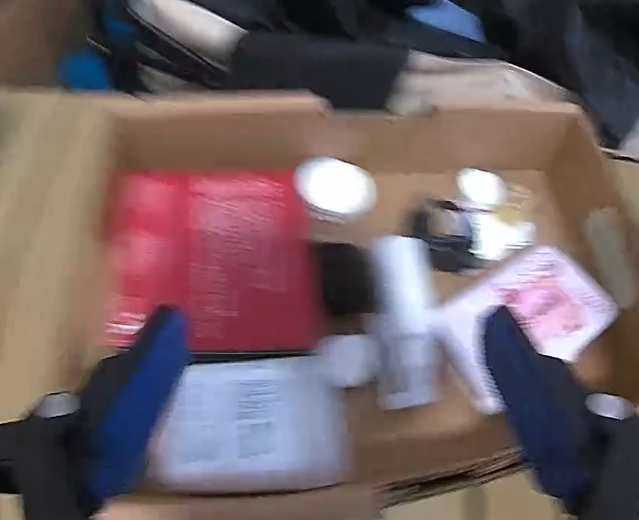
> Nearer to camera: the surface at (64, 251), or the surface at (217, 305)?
the surface at (217, 305)
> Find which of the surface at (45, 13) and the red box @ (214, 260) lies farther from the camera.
the surface at (45, 13)
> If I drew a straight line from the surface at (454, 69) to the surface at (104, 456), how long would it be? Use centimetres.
39.0 centimeters
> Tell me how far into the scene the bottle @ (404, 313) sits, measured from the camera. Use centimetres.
25.4 centimeters
